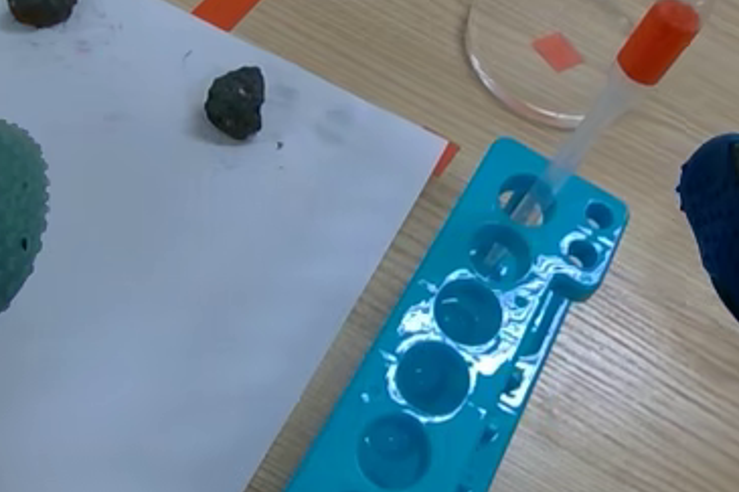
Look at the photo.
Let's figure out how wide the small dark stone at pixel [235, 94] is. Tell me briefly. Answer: About 2.1cm across.
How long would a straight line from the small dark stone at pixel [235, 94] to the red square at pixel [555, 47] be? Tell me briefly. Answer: Somewhere around 15.5cm.
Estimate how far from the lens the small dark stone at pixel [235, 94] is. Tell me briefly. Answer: 30.6cm from the camera.
